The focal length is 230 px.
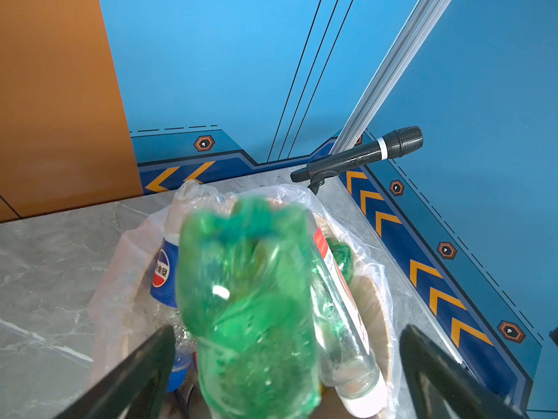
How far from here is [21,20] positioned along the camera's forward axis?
0.269m

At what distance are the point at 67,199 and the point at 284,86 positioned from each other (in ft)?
1.585

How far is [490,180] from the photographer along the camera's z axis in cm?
48.1

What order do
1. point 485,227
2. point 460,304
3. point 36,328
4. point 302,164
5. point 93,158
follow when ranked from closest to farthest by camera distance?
point 36,328 < point 93,158 < point 485,227 < point 460,304 < point 302,164

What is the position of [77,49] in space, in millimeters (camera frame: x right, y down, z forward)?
(-259, -194, 310)

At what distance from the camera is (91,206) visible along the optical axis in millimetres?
496

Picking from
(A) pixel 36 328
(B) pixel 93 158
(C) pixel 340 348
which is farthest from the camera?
(B) pixel 93 158

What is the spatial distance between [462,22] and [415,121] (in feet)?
0.634

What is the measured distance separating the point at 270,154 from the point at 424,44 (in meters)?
0.446

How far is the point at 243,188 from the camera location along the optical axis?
0.631 metres

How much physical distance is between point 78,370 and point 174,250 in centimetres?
34.4

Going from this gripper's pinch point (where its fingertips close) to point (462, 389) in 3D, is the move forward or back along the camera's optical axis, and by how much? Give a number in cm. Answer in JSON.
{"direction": "back", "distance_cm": 2.9}

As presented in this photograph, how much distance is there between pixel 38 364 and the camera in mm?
356

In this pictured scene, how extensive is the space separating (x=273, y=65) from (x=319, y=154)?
1.263 feet

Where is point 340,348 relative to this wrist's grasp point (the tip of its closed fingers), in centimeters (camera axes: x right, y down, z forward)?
(4.5, 5.2, 8.8)

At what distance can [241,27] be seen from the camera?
1.235ft

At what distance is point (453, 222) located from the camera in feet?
1.837

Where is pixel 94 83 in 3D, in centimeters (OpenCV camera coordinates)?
(-26.6, -17.0, 34.6)

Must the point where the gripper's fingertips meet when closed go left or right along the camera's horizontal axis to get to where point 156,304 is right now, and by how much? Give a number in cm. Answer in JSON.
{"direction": "left", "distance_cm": 10.0}

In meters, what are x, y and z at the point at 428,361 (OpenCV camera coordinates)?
(0.051, 0.049, 0.080)

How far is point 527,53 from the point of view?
39.4 centimetres

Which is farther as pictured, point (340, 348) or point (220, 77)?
point (220, 77)

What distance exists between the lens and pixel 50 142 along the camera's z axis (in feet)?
1.254

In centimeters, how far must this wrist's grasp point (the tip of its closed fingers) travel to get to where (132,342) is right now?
13.9

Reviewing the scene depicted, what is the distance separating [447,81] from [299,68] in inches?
13.15

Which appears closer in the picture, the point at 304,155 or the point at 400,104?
the point at 400,104

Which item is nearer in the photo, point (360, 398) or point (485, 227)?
point (360, 398)
